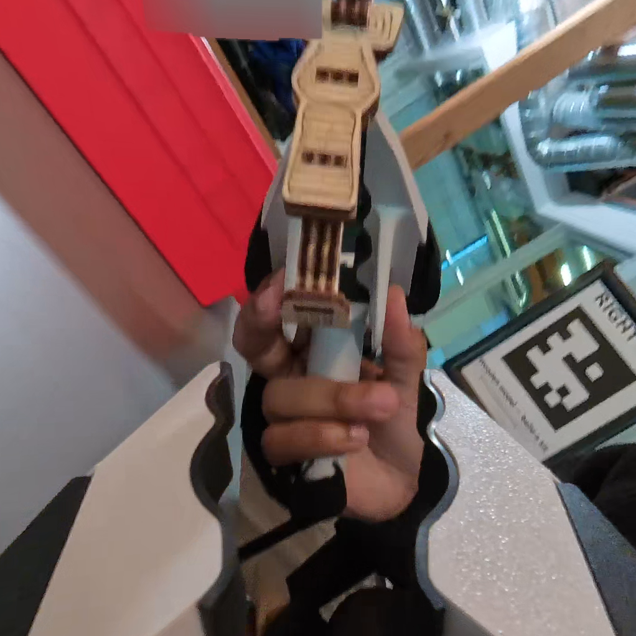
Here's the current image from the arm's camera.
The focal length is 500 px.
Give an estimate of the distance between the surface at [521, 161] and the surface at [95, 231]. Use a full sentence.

As the crow flies, the surface at [521, 161] to the surface at [95, 231] is 453.2cm.

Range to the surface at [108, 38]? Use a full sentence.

The camera sees the surface at [108, 38] at a depth of 34.3cm.

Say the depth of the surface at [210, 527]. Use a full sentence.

The distance from the camera to the surface at [210, 527] is 7.7cm.

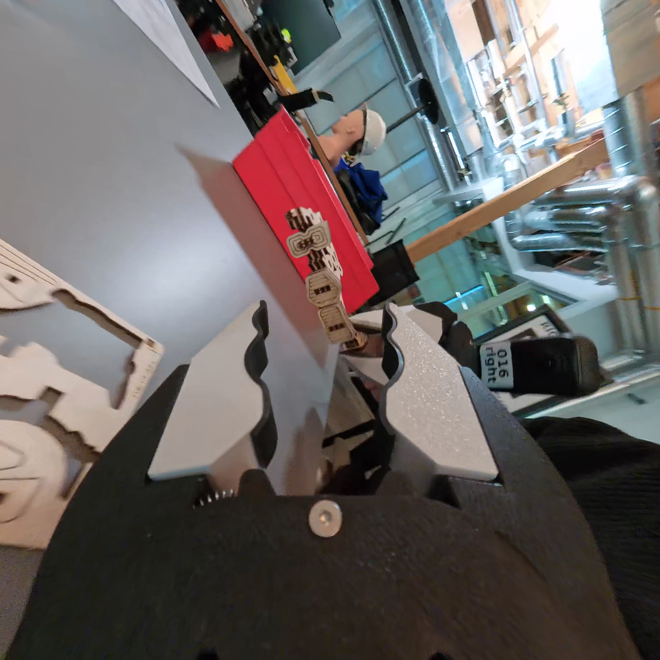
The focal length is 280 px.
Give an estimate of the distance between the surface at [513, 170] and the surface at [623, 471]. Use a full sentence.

As the crow flies, the surface at [513, 170] to the surface at [623, 471] is 418.6cm.

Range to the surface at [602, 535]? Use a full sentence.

The camera sees the surface at [602, 535] at a depth of 21.6cm.

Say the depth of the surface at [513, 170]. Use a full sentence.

The distance from the camera to the surface at [513, 170] is 334.3cm.

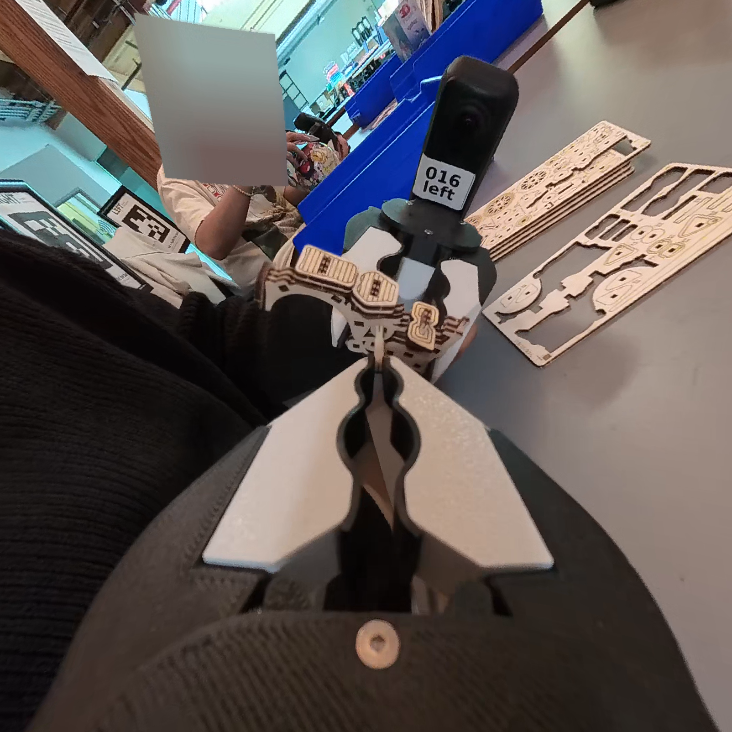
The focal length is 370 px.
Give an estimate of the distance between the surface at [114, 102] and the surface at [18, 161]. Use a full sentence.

As the crow flies, the surface at [114, 102] to the surface at [18, 161] is 356.1cm.

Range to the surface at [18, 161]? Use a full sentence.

The camera sees the surface at [18, 161] at a depth of 391.4cm.

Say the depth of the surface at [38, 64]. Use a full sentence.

The distance from the camera to the surface at [38, 64] is 145.6cm.

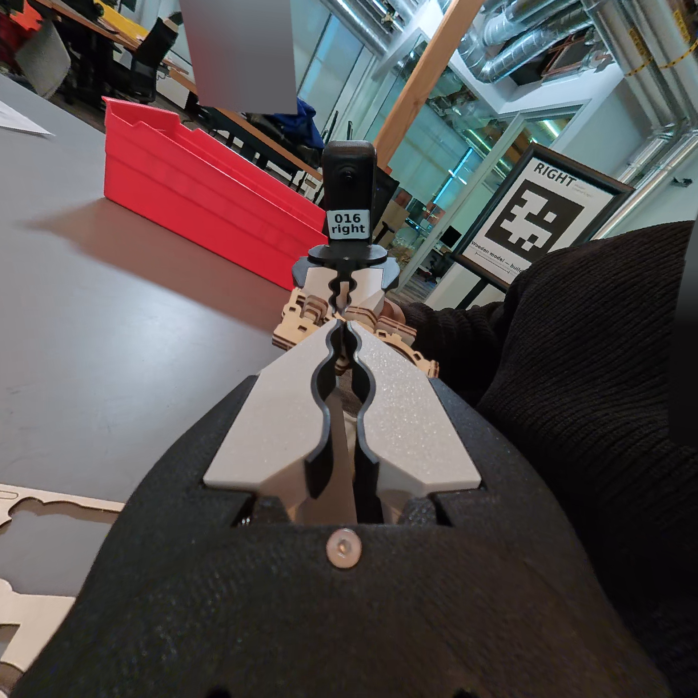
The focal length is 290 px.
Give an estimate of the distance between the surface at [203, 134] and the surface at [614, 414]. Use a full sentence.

As the crow flies, the surface at [203, 134] to the surface at [614, 414] is 64.1cm.

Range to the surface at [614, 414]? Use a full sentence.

The camera sees the surface at [614, 414] at a depth of 19.9cm.

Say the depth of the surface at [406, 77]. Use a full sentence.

The distance from the camera to the surface at [406, 77] is 451.2cm.

